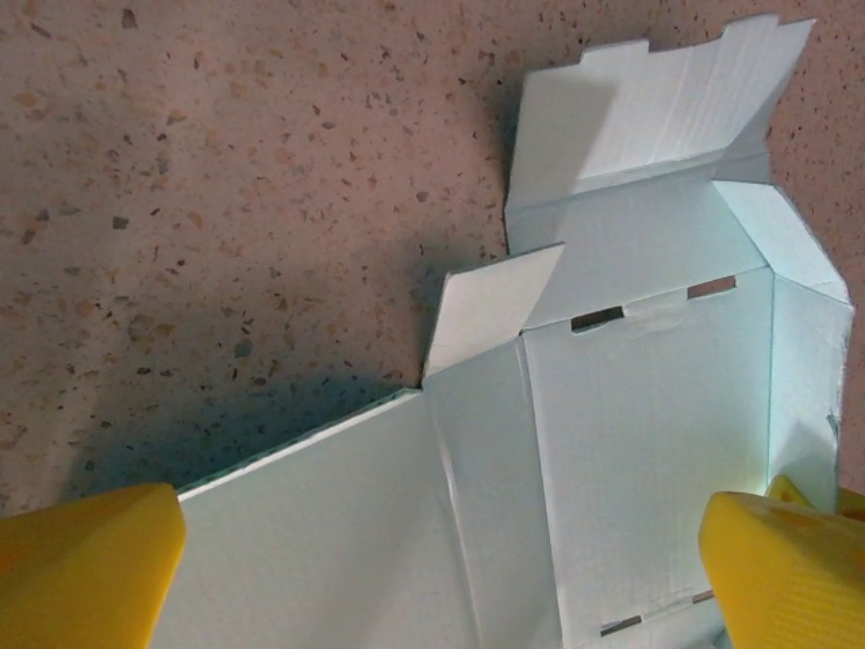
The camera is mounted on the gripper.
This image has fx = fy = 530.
does the gripper's pointing line pass within 3.8 centimeters of the paper box at [635, 448]
Answer:
nope
